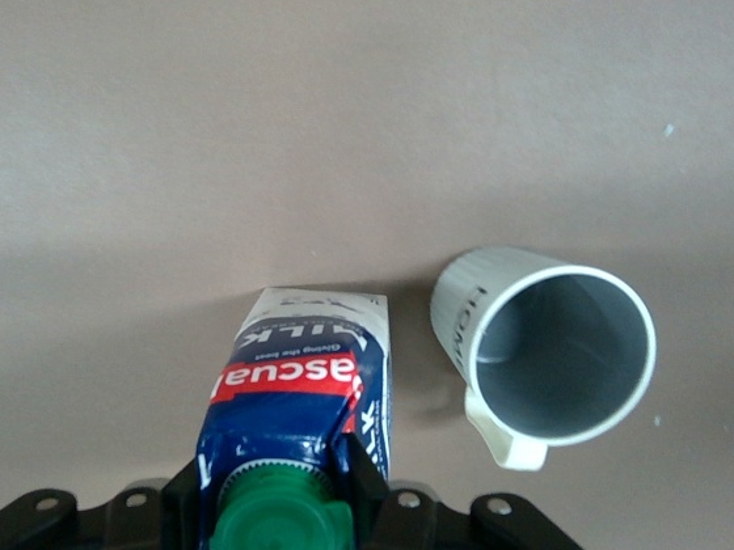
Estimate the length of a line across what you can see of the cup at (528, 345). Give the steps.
True size ≈ 7.9 cm
Edges: (465, 380), (633, 289)
Size in pixels = √((633 - 465)² + (380 - 289)²) = 191 px
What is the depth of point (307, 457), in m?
0.13
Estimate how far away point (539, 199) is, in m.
0.30
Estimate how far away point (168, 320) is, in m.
0.32
